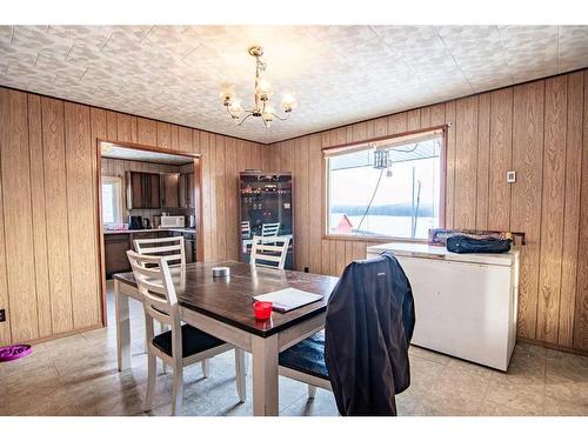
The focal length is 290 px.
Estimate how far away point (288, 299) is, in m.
1.571
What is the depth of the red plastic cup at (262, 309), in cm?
127.0
